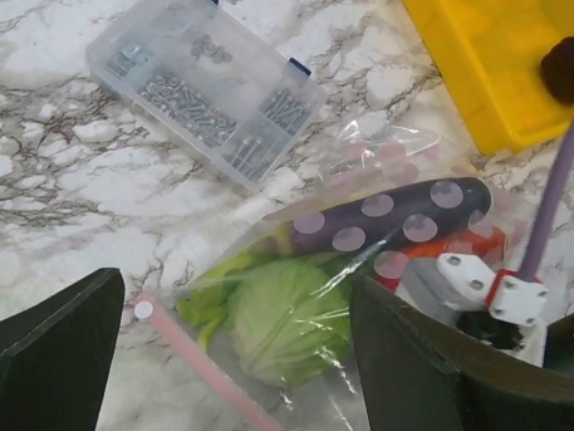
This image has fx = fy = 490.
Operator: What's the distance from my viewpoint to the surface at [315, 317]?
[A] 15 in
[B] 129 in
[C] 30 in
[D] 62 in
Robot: [A]
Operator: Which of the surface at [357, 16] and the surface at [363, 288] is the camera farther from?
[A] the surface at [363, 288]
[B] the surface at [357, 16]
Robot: [B]
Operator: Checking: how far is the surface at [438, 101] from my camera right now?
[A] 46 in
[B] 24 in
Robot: [B]
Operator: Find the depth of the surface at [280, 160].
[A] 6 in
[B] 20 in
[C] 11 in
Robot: [B]
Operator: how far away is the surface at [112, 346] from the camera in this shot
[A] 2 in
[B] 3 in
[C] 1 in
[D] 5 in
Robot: [D]
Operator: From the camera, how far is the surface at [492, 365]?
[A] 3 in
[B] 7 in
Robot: [A]
